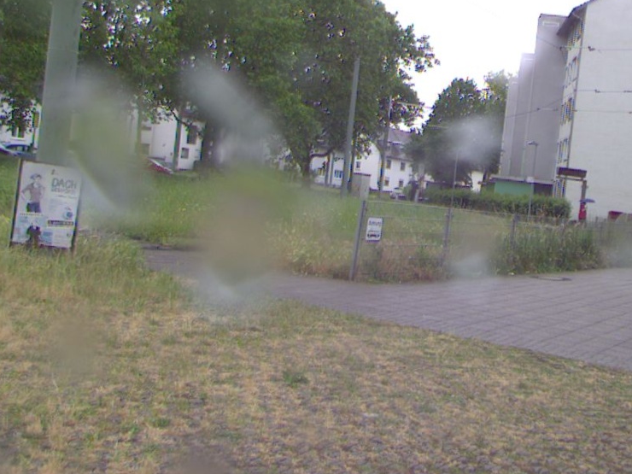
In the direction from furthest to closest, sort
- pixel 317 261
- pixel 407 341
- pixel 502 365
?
1. pixel 317 261
2. pixel 407 341
3. pixel 502 365

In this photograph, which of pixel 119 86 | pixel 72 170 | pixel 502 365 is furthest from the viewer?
pixel 119 86

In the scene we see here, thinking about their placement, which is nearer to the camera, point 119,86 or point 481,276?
point 481,276

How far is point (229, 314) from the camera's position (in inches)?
328

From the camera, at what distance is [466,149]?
74481 millimetres

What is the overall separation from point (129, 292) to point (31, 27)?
72.5ft

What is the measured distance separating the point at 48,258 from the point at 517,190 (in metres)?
54.4

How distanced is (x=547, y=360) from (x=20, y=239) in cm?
570

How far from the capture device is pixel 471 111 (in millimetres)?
73278

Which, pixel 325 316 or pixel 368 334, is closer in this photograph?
pixel 368 334

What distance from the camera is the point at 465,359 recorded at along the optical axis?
284 inches

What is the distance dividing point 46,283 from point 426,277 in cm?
632

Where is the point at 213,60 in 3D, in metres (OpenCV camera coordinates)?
(-5.11, -8.74, 43.97)

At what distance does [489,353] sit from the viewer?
24.8 ft

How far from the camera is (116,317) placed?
7.66 metres

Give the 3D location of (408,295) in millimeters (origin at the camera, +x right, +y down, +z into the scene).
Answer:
(1219, 732, 10875)

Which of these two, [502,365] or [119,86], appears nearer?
[502,365]

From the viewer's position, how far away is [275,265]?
1274 centimetres

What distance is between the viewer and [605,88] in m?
52.5

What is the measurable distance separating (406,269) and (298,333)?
5.46m

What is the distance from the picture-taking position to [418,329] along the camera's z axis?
8.51m

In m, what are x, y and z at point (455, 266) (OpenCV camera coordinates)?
(2.37, 0.48, 14.11)

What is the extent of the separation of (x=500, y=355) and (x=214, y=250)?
7117 millimetres
